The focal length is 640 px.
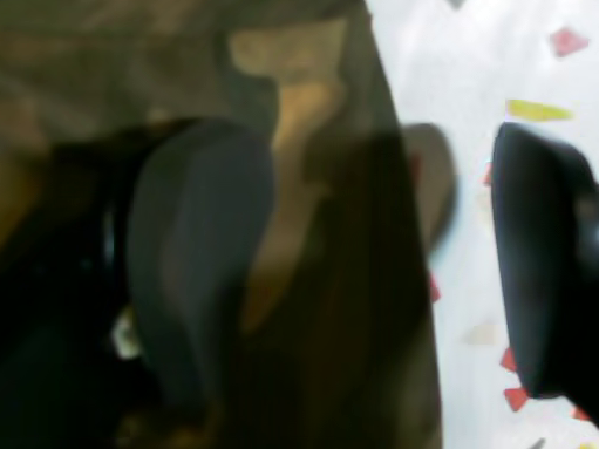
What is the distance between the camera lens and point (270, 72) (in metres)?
0.111

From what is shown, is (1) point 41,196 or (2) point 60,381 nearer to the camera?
(2) point 60,381

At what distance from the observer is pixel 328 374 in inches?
5.06

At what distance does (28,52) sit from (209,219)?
0.044 metres

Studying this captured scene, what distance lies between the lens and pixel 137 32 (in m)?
0.108

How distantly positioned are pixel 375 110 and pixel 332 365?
5.0 centimetres

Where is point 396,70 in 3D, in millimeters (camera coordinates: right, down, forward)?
(18, -28, 114)

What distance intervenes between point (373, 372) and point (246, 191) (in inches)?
1.86

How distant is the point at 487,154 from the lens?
0.121 metres

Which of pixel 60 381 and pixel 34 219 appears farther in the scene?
pixel 34 219

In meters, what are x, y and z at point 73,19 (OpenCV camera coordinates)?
(-0.037, -0.034, 0.106)

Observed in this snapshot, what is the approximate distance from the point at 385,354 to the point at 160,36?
0.073 metres

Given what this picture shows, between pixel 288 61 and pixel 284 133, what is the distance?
1.3cm

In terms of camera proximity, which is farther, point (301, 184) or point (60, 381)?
point (301, 184)

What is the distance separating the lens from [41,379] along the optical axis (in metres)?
0.071

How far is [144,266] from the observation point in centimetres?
8.0

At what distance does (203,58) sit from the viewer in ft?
0.361

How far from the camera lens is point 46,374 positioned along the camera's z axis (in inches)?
2.82

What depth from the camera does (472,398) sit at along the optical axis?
0.136 m

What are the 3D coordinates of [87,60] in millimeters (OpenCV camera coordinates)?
(-35, -27, 108)

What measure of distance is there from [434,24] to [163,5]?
4.7 cm
